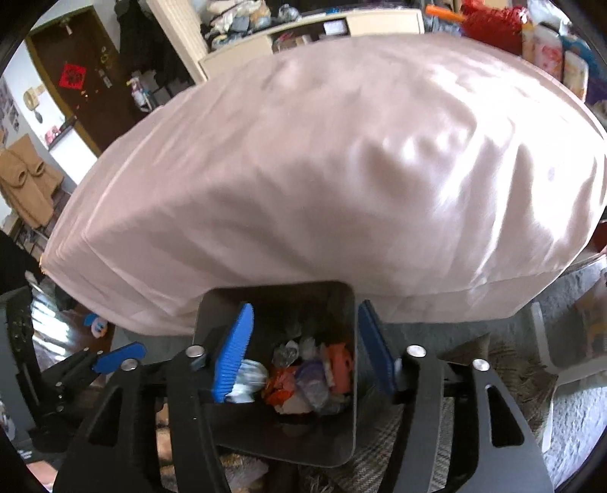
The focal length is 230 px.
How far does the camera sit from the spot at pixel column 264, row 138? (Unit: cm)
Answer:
13.5 centimeters
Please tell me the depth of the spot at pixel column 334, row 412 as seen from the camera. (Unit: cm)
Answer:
32.6 centimeters
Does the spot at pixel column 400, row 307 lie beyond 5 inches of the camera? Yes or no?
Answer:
yes
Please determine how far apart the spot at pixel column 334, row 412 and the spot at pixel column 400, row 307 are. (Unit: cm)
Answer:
23.2 centimeters
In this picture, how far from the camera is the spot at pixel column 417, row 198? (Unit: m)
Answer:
0.125 meters
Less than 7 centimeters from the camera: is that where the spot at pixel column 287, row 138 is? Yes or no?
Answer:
no
